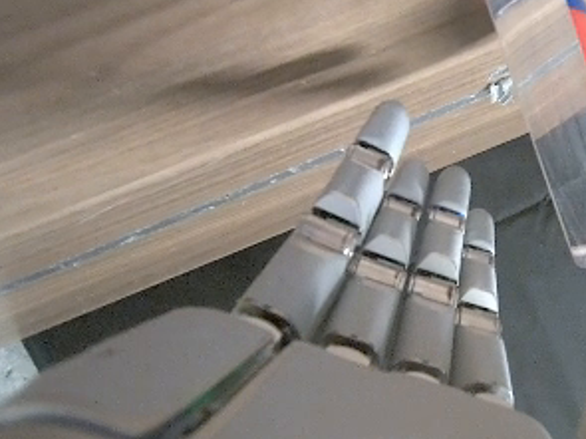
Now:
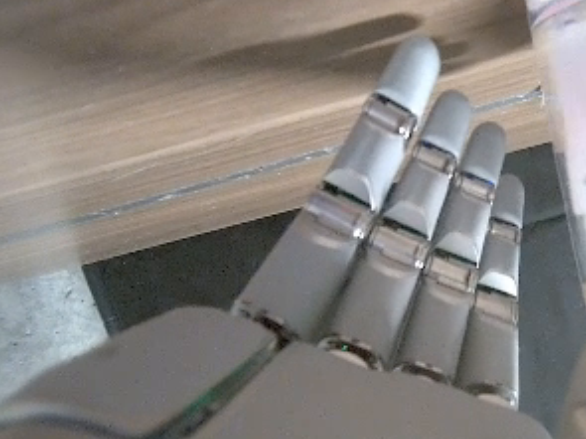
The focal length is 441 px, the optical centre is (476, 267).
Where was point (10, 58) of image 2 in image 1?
[16, 87]
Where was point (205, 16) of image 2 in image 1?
[201, 31]
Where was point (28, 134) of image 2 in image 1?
[10, 172]
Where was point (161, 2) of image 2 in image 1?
[166, 20]
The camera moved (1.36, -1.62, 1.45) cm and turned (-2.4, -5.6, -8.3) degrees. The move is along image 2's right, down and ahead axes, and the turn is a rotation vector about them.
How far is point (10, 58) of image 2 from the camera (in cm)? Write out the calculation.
In image 1: (16, 87)
Lens distortion: small, but non-square pixels can throw off triangulation
Estimated depth ~ 10.4 cm
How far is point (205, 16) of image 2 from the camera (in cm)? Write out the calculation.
In image 1: (201, 31)
Lens distortion: small, but non-square pixels can throw off triangulation
Estimated depth ~ 10.7 cm
